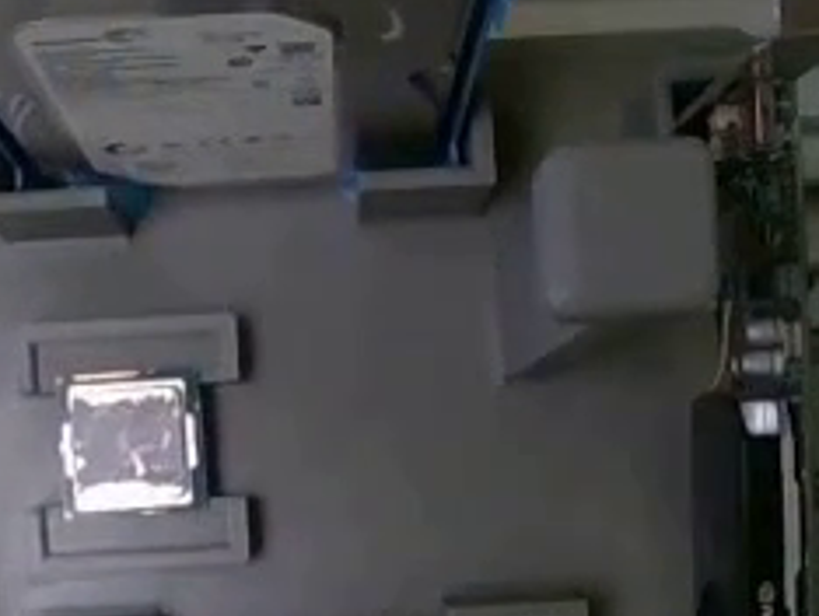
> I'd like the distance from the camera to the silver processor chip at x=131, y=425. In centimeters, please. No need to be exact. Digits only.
35
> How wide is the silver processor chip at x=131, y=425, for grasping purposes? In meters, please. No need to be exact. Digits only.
0.03
